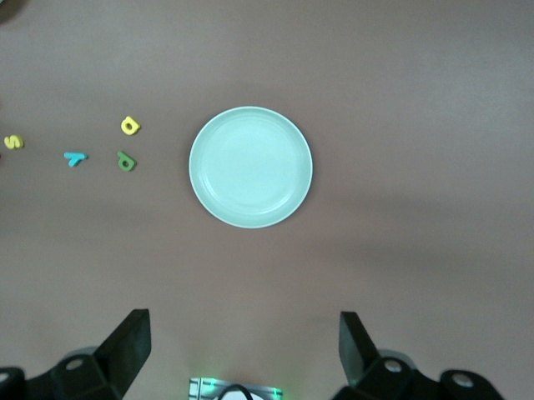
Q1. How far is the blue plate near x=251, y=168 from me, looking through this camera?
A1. 54.1 centimeters.

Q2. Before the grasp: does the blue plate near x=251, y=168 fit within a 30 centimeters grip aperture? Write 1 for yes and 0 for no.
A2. 1

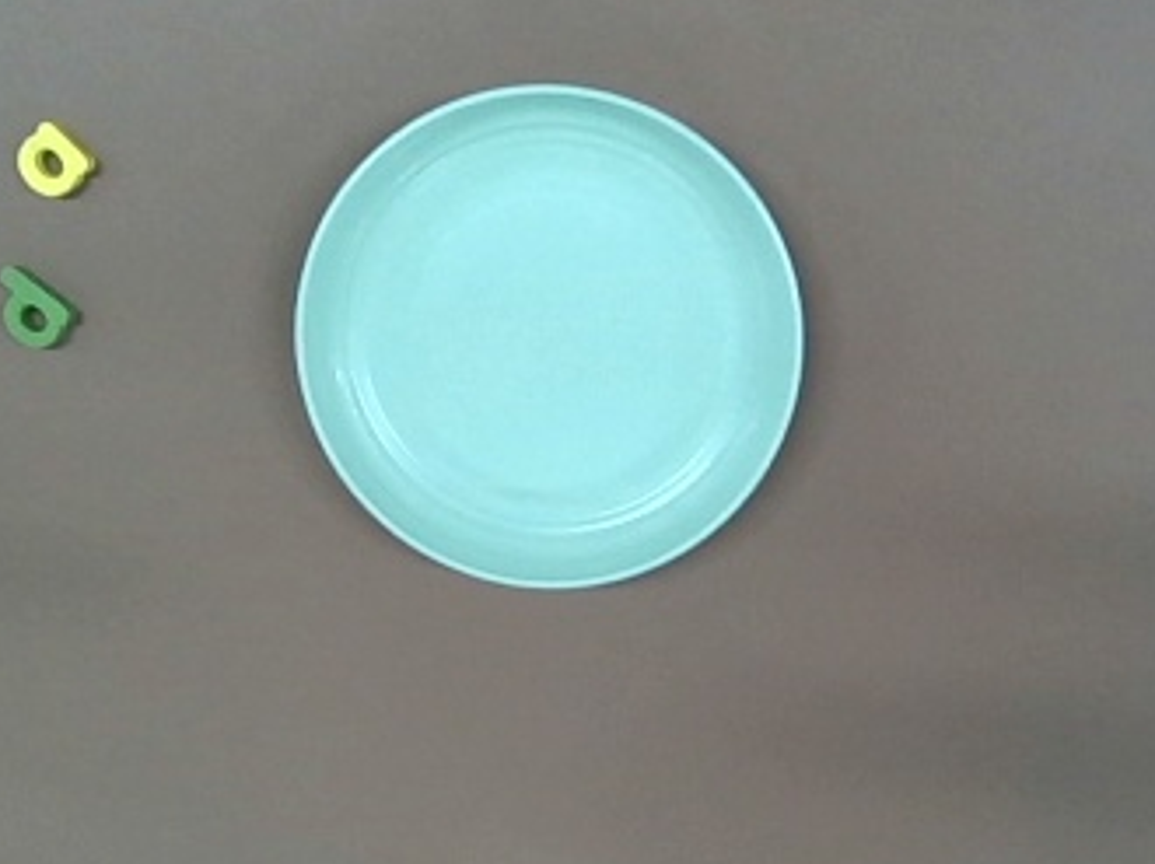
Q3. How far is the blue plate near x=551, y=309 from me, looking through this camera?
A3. 54.8 centimeters.

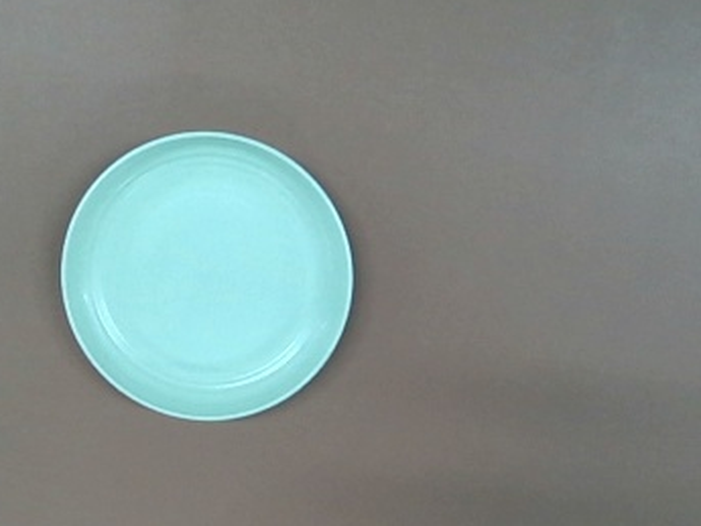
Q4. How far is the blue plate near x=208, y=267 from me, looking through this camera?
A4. 55.5 centimeters.

